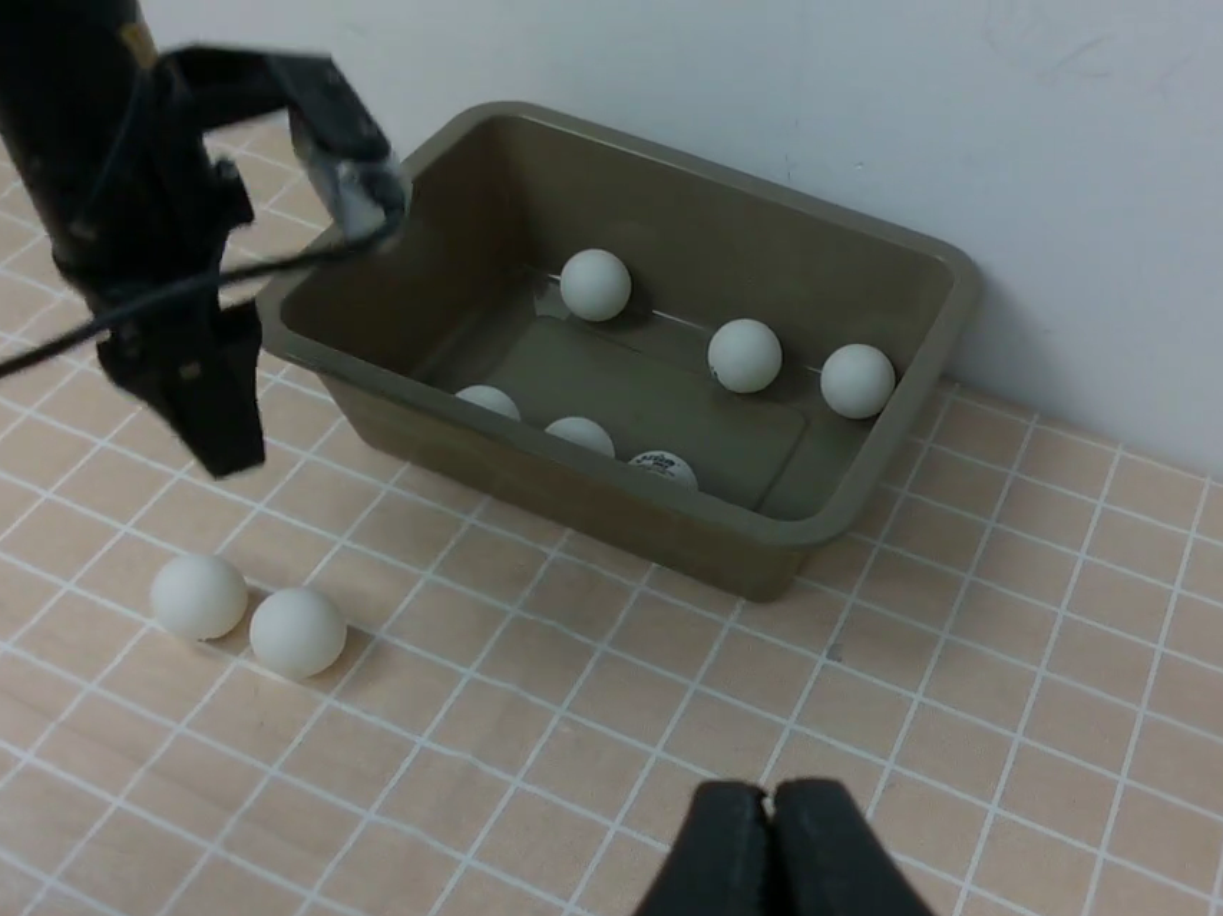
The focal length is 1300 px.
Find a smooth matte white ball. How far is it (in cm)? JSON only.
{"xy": [746, 346], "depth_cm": 69.5}
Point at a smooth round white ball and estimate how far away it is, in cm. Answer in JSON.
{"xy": [198, 589], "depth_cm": 58.1}
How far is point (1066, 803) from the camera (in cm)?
57.1
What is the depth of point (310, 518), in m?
0.65
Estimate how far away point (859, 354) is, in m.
0.69
